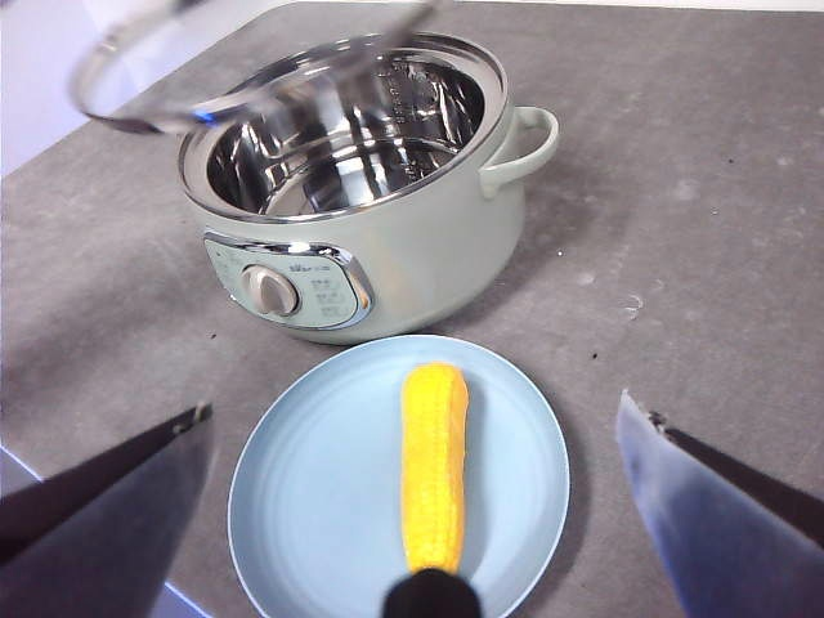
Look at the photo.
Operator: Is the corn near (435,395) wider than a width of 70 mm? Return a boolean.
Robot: False
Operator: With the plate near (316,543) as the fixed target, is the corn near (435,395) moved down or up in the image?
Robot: Down
